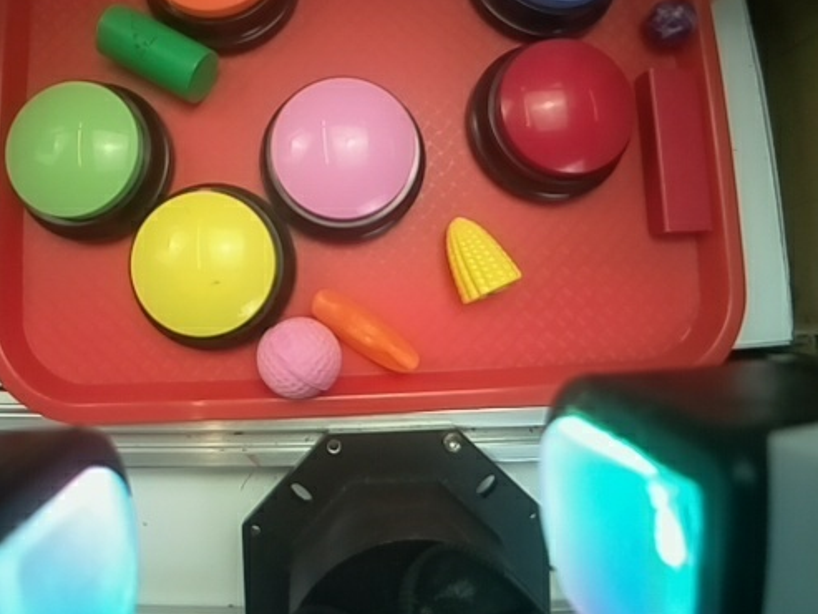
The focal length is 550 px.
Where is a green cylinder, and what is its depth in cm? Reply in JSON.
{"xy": [156, 52], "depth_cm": 27.6}
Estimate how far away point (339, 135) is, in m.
0.264
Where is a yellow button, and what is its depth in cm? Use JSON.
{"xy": [208, 263], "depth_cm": 25.3}
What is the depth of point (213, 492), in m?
0.286
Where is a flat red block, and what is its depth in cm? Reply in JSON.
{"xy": [677, 153], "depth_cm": 28.4}
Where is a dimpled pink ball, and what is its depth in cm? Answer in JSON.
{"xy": [299, 357], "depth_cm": 25.7}
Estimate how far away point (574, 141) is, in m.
0.268
